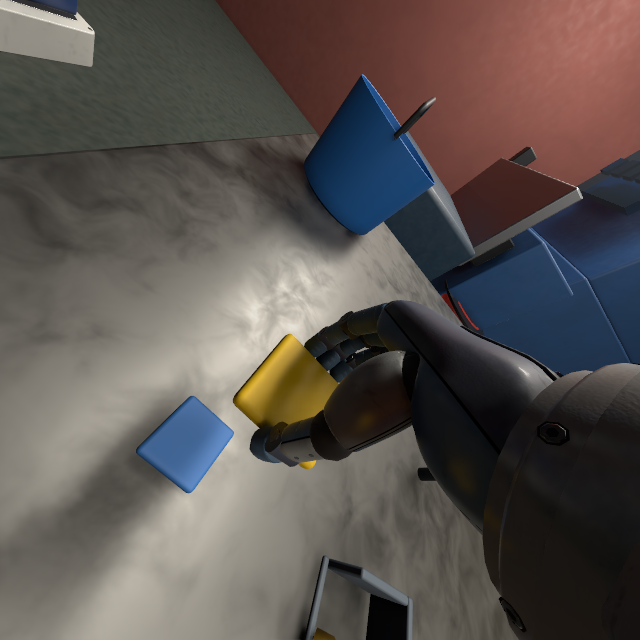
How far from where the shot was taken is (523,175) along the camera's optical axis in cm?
137.2

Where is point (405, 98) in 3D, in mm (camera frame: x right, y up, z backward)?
(1163, 3012, -3263)

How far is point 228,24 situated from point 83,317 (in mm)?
5056

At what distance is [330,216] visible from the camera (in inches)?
26.03

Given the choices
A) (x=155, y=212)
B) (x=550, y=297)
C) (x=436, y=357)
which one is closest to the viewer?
(x=436, y=357)

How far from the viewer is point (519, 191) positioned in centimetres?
127.4

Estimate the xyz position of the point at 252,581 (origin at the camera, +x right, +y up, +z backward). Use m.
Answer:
(-0.060, -0.232, -0.213)

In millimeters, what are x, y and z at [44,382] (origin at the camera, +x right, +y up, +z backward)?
(-207, -47, -180)

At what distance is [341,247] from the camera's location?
624 millimetres

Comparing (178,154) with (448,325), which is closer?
(448,325)

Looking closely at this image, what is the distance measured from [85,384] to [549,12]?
4.828 meters

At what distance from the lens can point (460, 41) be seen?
283.3 centimetres

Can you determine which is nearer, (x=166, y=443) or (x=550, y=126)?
(x=166, y=443)

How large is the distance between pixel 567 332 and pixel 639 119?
2.898 m

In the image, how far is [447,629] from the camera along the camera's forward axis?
333 millimetres

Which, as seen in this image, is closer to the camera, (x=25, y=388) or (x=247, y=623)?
(x=25, y=388)

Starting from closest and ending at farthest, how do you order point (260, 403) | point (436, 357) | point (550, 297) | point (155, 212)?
point (436, 357) < point (260, 403) < point (155, 212) < point (550, 297)

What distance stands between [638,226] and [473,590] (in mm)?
3101

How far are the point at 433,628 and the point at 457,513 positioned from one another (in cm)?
19.2

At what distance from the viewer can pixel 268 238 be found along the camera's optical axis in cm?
43.5

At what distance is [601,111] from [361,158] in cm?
446.1

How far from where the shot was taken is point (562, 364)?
2.375 meters

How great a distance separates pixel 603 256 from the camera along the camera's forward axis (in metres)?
2.012
